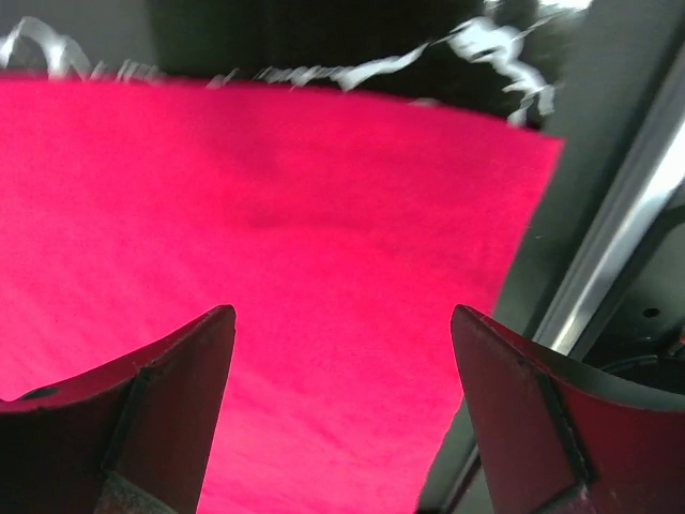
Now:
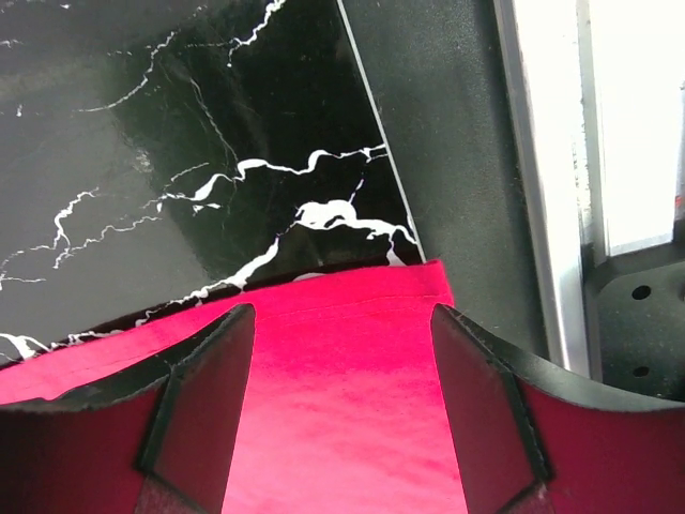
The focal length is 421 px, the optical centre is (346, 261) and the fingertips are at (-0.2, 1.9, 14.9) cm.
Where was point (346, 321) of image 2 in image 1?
[434, 168]
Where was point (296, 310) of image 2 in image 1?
[395, 135]
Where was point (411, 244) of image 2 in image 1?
[539, 115]
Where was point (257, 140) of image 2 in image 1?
out of view
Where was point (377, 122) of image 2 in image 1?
out of view
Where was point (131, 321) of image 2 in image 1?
[209, 73]
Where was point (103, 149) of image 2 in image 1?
out of view
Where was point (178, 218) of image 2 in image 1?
out of view
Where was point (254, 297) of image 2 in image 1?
[358, 104]
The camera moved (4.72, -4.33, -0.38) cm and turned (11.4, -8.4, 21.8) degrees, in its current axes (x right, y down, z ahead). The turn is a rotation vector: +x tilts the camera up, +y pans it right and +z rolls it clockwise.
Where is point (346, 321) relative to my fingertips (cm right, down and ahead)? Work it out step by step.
Same point in image 1: (434, 168)
Lens distortion: small
Without the rotation = (434, 168) rotated by (-11.4, 8.4, -21.8) degrees = (470, 212)
Shift in x = 470 - 346 = 124 px
Pixels from centre = 470 - 346 = 124 px
Depth = (focal length × move right - pixels from centre × move ahead) / shift = (421 × 4.72 - 124 × (-0.38)) / 124 = (1987.12 - (-47.12)) / 124 = 2034.24 / 124 = 16.4 cm
Right of the camera = (x - centre x) × depth / focal length = (346 - 346) × 16.4 / 421 = 0.0 cm
Down from the camera = (y - centre y) × depth / focal length = (321 - 261) × 16.4 / 421 = 2.3 cm
From the fingertips = (right, down, depth) - fingertips = (0.0, 2.3, 16.4) - (-0.2, 1.9, 14.9) = (0.2, 0.4, 1.5) cm
Between the fingers? maybe
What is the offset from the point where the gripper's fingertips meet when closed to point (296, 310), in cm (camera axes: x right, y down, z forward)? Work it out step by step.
Same point in image 1: (395, 135)
Lens distortion: small
Without the rotation = (395, 135) rotated by (-11.4, 8.4, -21.8) degrees = (420, 199)
Shift in x = 420 - 296 = 124 px
Pixels from centre = 420 - 346 = 74 px
Depth = (focal length × move right - pixels from centre × move ahead) / shift = (421 × 4.72 - 74 × (-0.38)) / 124 = (1987.12 - (-28.12)) / 124 = 2015.24 / 124 = 16.3 cm
Right of the camera = (x - centre x) × depth / focal length = (296 - 346) × 16.3 / 421 = -1.9 cm
Down from the camera = (y - centre y) × depth / focal length = (310 - 261) × 16.3 / 421 = 1.9 cm
From the fingertips = (right, down, depth) - fingertips = (-1.9, 1.9, 16.3) - (-0.2, 1.9, 14.9) = (-1.7, 0.0, 1.4) cm
Between the fingers? maybe
